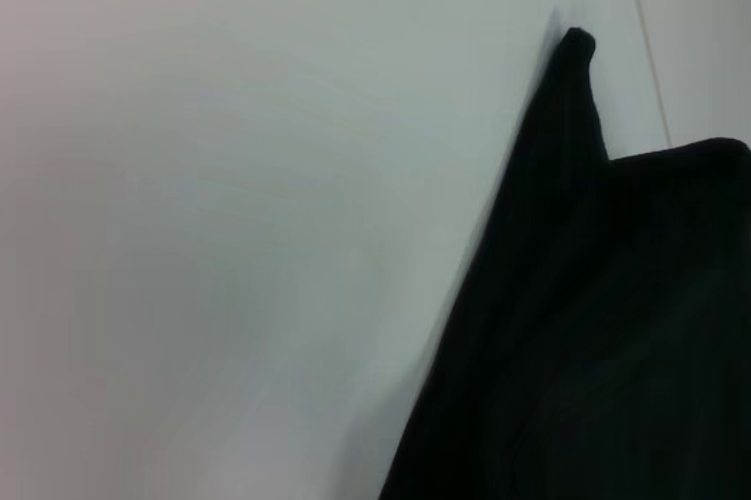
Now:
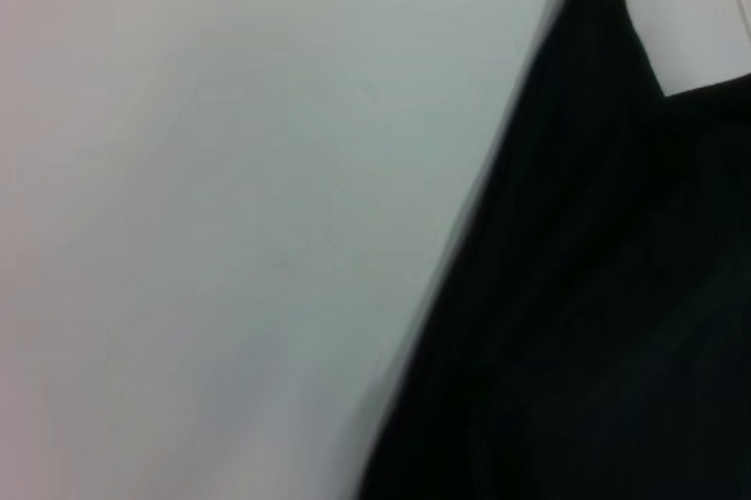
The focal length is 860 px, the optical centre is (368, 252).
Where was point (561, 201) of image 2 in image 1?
[545, 236]
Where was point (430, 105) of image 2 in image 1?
[457, 141]
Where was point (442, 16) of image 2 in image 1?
[467, 69]
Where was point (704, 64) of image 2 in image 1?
[635, 141]
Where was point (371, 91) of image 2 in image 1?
[420, 122]
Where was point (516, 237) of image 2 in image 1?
[513, 261]
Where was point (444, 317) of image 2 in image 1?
[462, 322]
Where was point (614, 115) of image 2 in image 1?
[580, 171]
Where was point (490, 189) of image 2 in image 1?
[493, 219]
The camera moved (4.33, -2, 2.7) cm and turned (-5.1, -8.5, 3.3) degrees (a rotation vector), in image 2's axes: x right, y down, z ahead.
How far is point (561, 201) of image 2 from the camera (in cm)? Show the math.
In image 1: (545, 236)
Lens distortion: small
Corrected for the turn = (545, 236) rotated by (5.1, 8.5, -3.3) degrees = (681, 142)
Shift in x = 681 − 561 = 120 px
Pixels from centre = 681 − 368 = 313 px
Depth = (focal length × move right − pixels from centre × move ahead) ÷ shift = (860 × 4.33 − 313 × 2.7) ÷ 120 = (3723.8 − 845.1) ÷ 120 = 2878.7 ÷ 120 = 24.0 cm
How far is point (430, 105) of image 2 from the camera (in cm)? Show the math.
In image 1: (457, 141)
Lens distortion: small
Corrected for the turn = (457, 141) rotated by (5.1, 8.5, -3.3) degrees = (582, 49)
Shift in x = 582 − 430 = 152 px
Pixels from centre = 582 − 368 = 214 px
Depth = (focal length × move right − pixels from centre × move ahead) ÷ shift = (860 × 4.33 − 214 × 2.7) ÷ 152 = (3723.8 − 577.8) ÷ 152 = 3146 ÷ 152 = 20.7 cm
